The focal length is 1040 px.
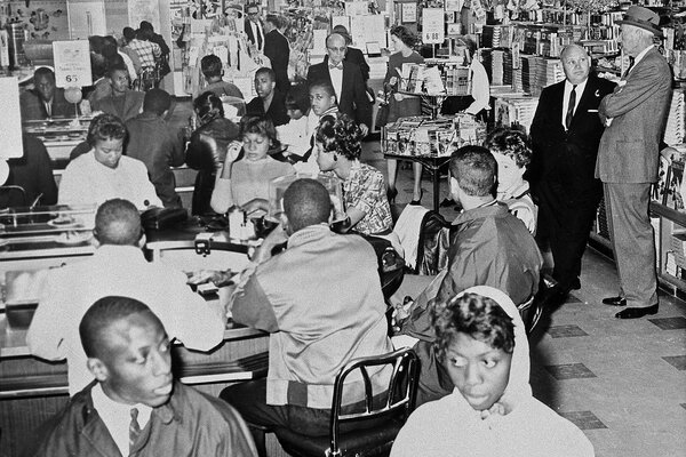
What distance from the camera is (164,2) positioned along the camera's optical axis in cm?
506

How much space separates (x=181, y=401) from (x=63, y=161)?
190 centimetres

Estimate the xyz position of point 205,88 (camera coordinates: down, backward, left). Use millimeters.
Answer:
(-741, -5492, 728)

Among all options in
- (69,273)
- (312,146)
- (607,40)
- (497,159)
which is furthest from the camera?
(607,40)

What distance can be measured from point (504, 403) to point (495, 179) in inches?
77.8

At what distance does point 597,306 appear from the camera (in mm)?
6980

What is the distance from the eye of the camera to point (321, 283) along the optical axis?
3.58 meters

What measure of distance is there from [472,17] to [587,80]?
6114mm

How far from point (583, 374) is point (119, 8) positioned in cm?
315

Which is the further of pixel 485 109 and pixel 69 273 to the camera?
pixel 485 109

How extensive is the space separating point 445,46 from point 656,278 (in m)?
6.36

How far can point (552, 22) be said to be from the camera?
1100cm

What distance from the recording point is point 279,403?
372 cm

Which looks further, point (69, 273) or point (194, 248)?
point (194, 248)

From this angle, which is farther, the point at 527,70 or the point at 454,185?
the point at 527,70

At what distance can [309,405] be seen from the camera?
12.1ft

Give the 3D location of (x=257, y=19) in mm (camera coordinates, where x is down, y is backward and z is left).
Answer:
(-1412, -7027, 576)

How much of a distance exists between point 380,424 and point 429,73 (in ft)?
20.6

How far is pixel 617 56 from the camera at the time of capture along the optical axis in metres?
8.57

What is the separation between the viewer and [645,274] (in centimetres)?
677

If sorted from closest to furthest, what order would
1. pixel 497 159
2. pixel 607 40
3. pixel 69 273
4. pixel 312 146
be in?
1. pixel 69 273
2. pixel 497 159
3. pixel 312 146
4. pixel 607 40

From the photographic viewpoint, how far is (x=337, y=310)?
142 inches

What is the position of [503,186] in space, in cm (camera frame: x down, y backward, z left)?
(-22, -541, -84)
